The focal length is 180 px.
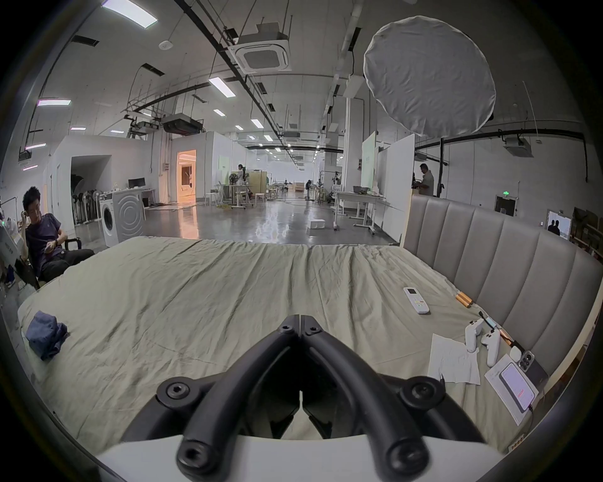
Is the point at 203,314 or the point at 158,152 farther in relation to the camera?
the point at 158,152

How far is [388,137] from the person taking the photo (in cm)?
540.4

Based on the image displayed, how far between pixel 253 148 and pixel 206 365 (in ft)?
26.182

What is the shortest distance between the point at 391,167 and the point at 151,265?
3710 mm

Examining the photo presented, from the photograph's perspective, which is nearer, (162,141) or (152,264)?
(152,264)

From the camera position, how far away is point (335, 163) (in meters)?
6.881

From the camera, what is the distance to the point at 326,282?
639mm

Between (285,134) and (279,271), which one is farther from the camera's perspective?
(285,134)

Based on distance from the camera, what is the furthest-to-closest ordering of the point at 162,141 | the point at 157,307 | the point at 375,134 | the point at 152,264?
1. the point at 162,141
2. the point at 375,134
3. the point at 152,264
4. the point at 157,307

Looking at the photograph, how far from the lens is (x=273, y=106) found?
20.407ft

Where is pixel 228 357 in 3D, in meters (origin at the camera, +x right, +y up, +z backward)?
(-0.155, -0.247, -0.306)

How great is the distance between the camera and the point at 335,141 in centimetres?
672.4

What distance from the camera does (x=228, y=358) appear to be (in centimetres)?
30.4

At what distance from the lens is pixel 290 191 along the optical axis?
700.1cm

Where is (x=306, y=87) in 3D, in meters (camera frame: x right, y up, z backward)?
(0.180, 5.675, -4.984)

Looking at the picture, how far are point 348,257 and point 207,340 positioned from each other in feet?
2.309

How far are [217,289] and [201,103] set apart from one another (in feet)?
26.169

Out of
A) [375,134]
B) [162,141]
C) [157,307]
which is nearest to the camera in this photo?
[157,307]

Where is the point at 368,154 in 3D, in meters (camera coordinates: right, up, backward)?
(1.592, 2.069, -3.727)

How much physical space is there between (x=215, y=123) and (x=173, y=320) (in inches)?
332.57

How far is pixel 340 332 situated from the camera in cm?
40.4

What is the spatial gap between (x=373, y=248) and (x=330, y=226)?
2684 mm

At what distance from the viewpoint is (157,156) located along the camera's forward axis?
5071 millimetres
